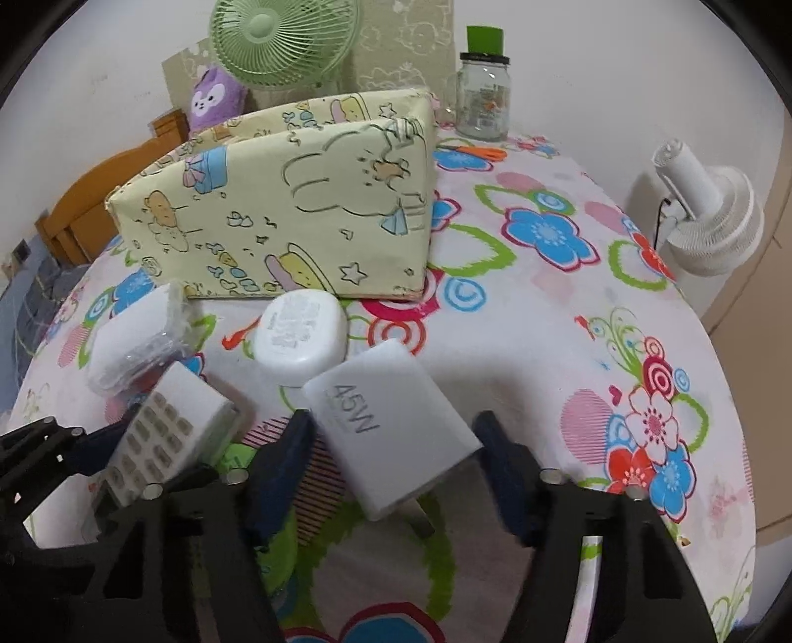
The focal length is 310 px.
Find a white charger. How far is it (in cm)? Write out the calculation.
Location: (394, 434)
Edges: (334, 455), (441, 392)
Size in the image = sqrt((441 - 334)**2 + (455 - 392)**2) = 124 px
Real size ~ 4.3 cm
Depth = focal length * real size / size in the image = 310 * 4.3 / 124 = 10.8 cm
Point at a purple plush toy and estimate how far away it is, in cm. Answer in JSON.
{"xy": [213, 108], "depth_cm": 34.8}
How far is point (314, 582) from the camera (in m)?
0.086
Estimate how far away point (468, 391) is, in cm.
13.4
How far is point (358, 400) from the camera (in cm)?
10.6
